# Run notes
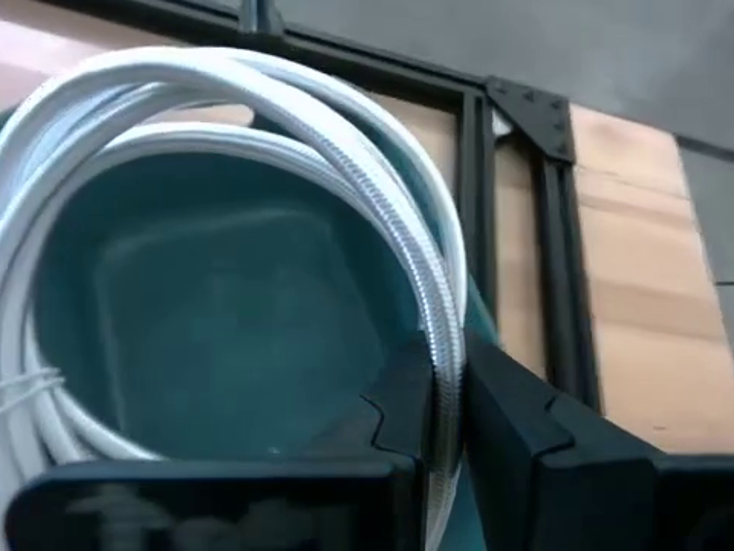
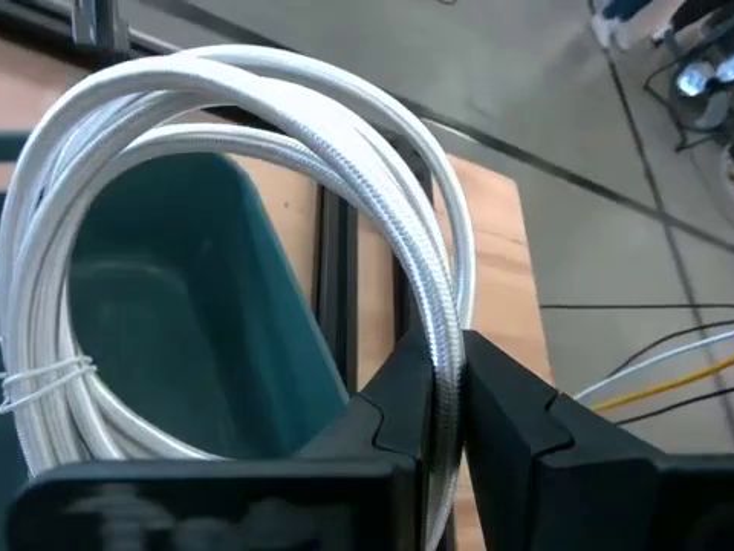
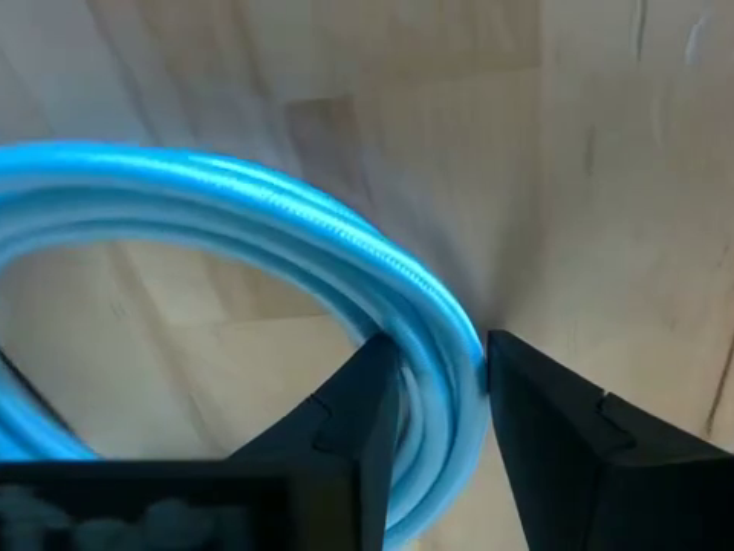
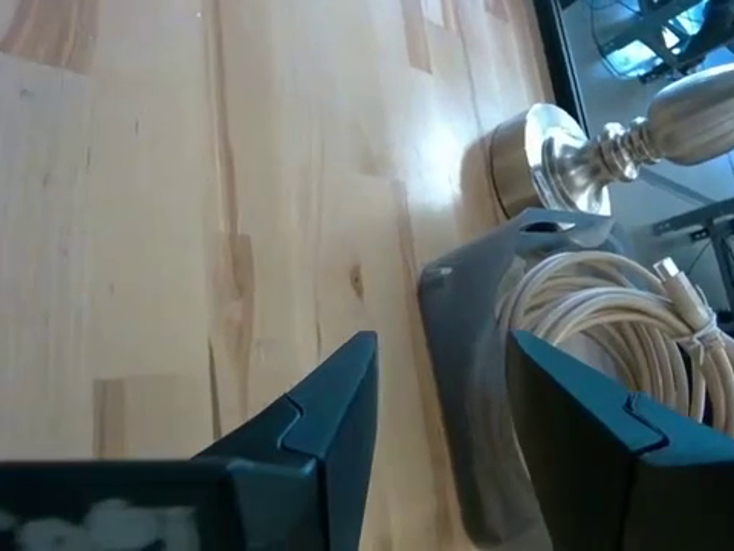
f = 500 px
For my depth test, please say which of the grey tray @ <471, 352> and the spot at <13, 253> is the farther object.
the grey tray @ <471, 352>
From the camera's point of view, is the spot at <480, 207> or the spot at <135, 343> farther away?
the spot at <480, 207>
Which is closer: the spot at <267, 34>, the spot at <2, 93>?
the spot at <2, 93>
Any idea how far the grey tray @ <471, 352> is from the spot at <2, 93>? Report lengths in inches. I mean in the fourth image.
9.5 inches
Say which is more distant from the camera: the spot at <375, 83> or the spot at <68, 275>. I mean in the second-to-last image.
the spot at <68, 275>
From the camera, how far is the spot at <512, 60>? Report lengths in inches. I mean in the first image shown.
68.0 inches
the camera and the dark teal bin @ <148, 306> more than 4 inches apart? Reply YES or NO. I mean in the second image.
YES
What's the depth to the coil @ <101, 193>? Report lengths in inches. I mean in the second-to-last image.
3.7 inches
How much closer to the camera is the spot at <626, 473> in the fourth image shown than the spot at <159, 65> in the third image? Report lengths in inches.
1.0 inches
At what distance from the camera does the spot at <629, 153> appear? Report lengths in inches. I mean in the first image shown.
14.0 inches
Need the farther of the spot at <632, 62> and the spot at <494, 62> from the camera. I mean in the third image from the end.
the spot at <632, 62>
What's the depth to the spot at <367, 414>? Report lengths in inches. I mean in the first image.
2.7 inches
